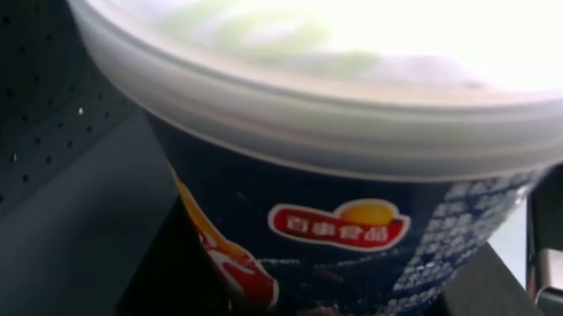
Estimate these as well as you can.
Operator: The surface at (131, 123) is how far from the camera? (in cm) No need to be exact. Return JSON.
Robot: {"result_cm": 40}
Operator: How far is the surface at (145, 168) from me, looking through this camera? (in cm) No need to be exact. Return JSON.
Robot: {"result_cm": 35}
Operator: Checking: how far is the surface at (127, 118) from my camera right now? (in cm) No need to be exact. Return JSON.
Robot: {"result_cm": 40}
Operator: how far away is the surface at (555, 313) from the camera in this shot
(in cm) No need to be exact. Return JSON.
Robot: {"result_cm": 37}
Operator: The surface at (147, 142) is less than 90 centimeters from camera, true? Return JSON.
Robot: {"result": true}
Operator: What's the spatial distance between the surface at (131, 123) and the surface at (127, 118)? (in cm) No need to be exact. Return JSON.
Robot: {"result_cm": 1}
